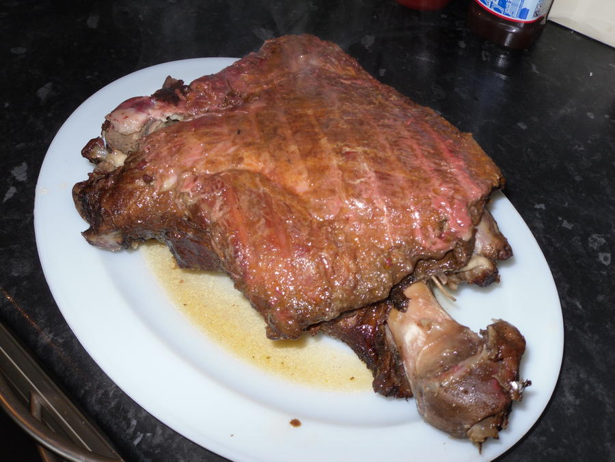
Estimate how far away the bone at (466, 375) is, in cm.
34.0
